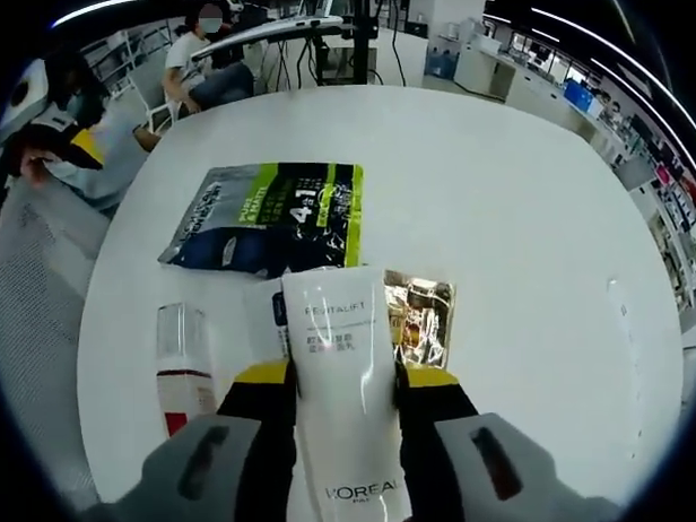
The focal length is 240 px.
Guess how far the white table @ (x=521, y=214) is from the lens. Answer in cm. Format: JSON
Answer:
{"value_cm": 18.6}
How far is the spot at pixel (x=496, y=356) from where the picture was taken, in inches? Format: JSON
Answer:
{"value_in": 4.8}
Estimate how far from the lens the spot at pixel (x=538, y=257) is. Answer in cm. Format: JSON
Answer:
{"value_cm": 16.1}
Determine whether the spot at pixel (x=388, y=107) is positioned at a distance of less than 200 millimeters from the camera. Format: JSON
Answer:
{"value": false}
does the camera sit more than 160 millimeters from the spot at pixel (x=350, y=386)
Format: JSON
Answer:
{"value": false}
